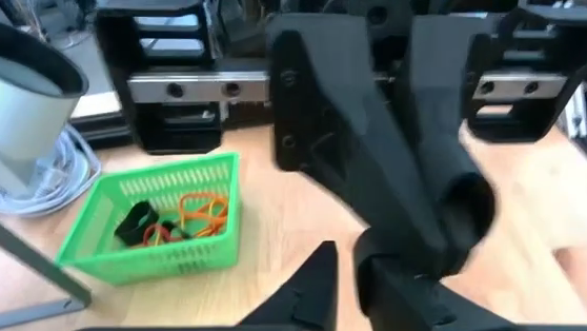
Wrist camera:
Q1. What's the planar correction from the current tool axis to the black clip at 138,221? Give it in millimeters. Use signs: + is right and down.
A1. -204, 97

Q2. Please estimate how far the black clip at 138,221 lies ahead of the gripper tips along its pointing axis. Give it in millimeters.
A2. 233

